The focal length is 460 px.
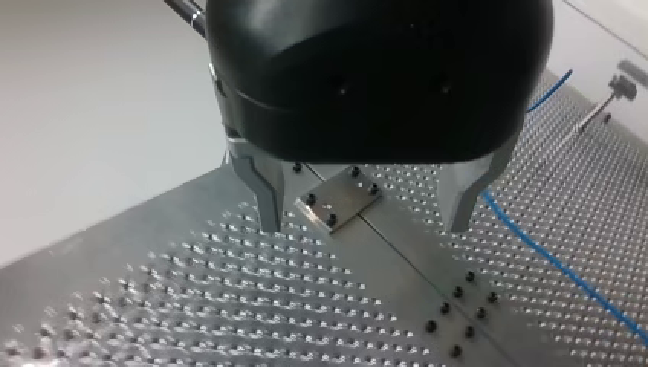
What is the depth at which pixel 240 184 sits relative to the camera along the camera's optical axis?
46.0 centimetres

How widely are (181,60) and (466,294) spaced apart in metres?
0.442

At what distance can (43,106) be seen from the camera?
44.7 centimetres

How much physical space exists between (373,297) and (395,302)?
0.074 ft

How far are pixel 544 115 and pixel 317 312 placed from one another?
0.642 m

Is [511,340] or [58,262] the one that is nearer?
[58,262]

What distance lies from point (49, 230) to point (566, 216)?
618 mm

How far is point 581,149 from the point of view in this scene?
0.805 meters

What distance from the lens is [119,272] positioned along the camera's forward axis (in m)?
0.356

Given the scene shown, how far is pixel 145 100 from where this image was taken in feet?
1.683

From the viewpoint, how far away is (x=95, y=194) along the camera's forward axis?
40.2 centimetres

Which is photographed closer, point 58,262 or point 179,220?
point 58,262

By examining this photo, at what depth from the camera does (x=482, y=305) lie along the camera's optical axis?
479mm

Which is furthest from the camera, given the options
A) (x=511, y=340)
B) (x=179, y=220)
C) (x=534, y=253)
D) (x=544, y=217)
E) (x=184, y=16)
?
(x=184, y=16)

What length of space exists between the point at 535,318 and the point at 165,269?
1.243 ft

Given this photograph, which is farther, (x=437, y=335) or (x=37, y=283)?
(x=437, y=335)

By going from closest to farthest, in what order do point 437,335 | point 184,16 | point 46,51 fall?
1. point 437,335
2. point 46,51
3. point 184,16

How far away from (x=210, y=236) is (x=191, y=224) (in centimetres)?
1.9

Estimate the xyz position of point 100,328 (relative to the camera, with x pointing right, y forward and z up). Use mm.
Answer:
(-160, 325, -91)

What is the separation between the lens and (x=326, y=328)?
393 mm

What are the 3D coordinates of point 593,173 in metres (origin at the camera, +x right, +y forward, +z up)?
(0.433, 0.763, 0.040)

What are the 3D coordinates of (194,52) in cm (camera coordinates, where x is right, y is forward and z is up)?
(-17.6, 61.0, 19.0)

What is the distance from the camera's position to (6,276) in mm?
324
